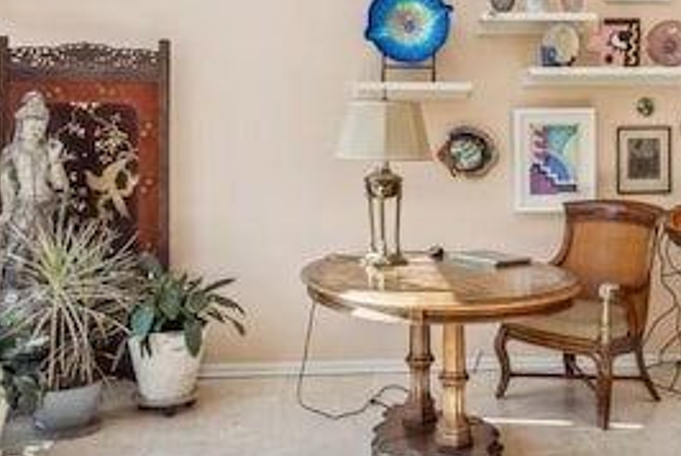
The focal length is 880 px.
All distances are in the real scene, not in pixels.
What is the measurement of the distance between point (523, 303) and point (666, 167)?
2047 mm

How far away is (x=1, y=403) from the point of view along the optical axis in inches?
148

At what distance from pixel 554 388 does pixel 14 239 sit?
2.76 m

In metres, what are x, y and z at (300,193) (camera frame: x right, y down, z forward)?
(-0.21, -0.20, 4.95)

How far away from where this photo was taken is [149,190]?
4.89 m

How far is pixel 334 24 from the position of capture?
4812 millimetres

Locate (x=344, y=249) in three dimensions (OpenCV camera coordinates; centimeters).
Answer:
(4, 11, 497)

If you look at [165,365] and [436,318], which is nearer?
[436,318]

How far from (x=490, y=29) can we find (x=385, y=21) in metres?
0.59

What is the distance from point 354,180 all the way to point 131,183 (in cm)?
118

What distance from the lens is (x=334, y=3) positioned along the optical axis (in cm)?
480

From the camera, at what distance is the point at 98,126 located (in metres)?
4.82

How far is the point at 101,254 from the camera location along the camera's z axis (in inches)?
175

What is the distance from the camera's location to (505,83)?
189 inches

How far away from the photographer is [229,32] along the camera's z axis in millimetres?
4849

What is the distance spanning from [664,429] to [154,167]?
114 inches

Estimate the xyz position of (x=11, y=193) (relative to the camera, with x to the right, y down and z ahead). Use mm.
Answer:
(-1528, -187, 4419)

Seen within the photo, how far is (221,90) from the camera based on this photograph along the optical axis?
489 centimetres

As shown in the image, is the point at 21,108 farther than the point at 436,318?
Yes

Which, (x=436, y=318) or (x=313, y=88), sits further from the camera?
(x=313, y=88)

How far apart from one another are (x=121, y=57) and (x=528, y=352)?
9.01 feet
